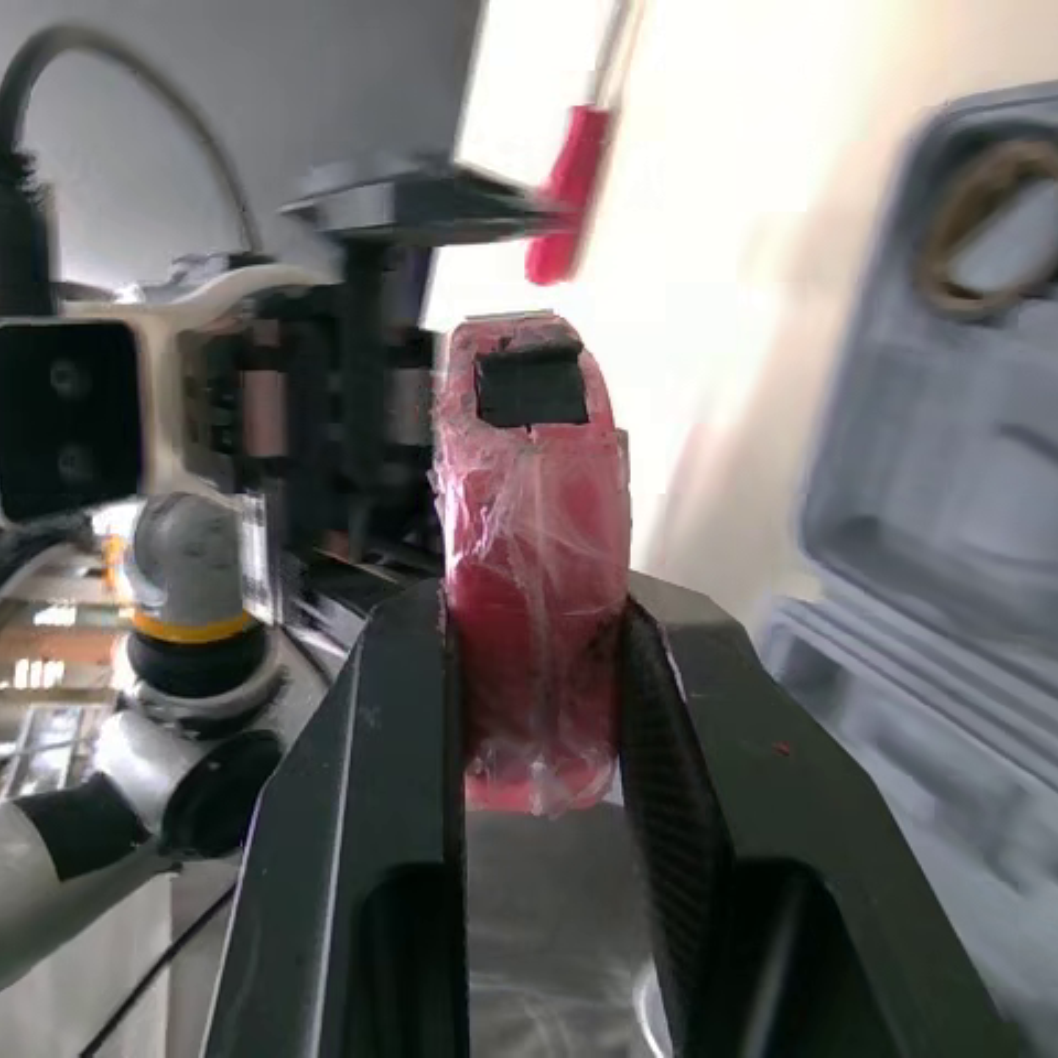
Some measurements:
(1) What's the minimum gripper opening that fits around the tape measure at 532,598 in m? Use a full sentence.
Solution: The width across the tape measure at 532,598 works out to 0.018 m.
(2) What is the length of the tape measure at 532,598 at its widest or tallest, whichever is longer in m? Use a full sentence.
Solution: At its longest, the tape measure at 532,598 measures roughly 0.059 m.
(3) In terms of depth, which comes first from the camera: the tape roll at 995,221 or the tape measure at 532,598? Use a full sentence.
Solution: Weighing the tape roll at 995,221 against the tape measure at 532,598 for camera distance, the nearer is the tape measure.
